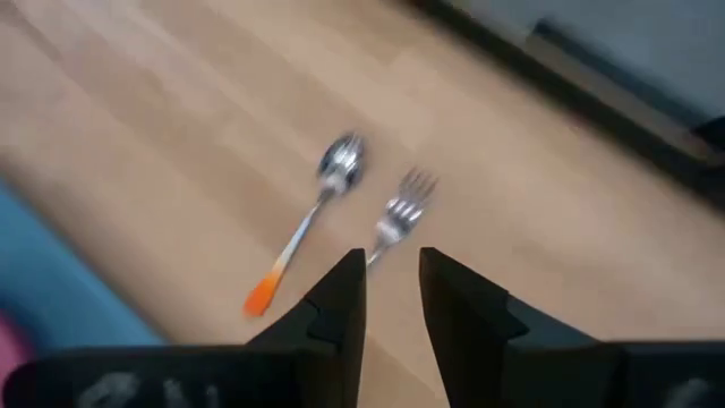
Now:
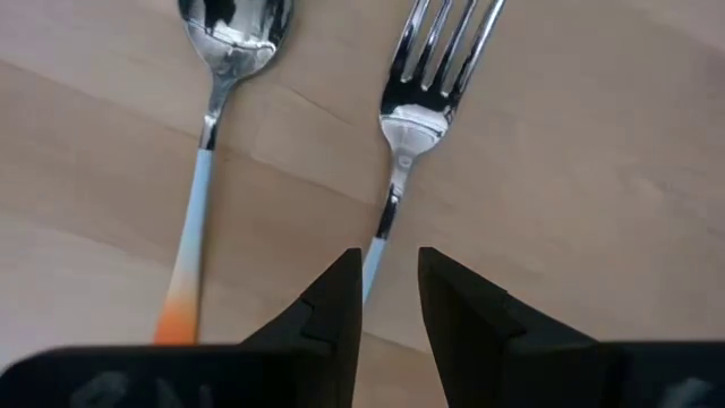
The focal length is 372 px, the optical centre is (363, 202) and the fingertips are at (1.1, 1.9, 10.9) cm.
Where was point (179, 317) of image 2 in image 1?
[265, 289]
